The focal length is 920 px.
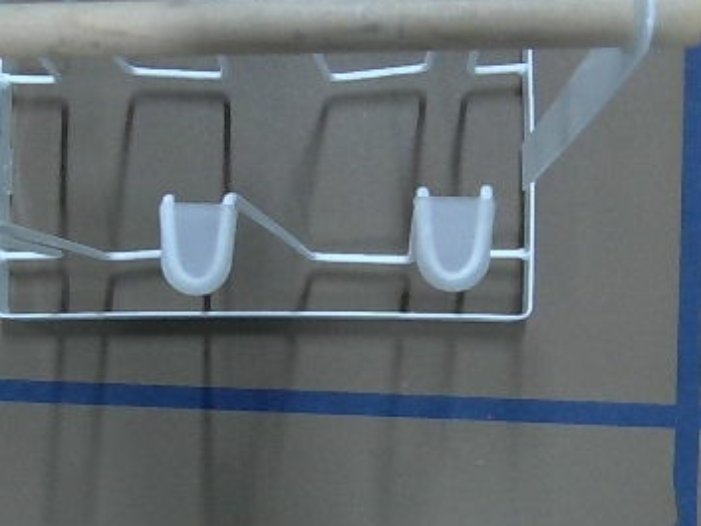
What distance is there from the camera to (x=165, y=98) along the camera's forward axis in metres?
0.405

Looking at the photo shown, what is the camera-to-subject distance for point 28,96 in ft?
1.330

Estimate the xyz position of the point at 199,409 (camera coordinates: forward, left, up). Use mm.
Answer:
(390, 65, -63)

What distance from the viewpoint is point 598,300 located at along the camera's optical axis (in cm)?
39.4

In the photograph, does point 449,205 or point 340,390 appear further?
point 340,390

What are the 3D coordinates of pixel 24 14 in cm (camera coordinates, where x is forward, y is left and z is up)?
(23.3, 8.2, 6.3)

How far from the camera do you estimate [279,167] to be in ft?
1.320

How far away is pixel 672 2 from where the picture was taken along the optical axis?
8.90 inches

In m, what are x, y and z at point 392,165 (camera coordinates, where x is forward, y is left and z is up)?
(0.402, -0.018, 0.042)

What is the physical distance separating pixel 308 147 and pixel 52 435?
0.552 ft

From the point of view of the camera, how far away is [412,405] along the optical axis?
0.390 meters

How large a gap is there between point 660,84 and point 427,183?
0.347ft

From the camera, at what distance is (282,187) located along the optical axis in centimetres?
40.1

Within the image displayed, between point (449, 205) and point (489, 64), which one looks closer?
point (449, 205)

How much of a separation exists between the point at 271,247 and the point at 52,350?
106 mm

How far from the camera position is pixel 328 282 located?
39.5 centimetres

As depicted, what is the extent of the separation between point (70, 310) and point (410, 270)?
0.149 metres

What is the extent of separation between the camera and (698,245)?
397mm

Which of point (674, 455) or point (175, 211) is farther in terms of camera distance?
point (674, 455)

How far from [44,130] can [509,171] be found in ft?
0.668

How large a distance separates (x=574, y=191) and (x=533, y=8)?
7.11 inches
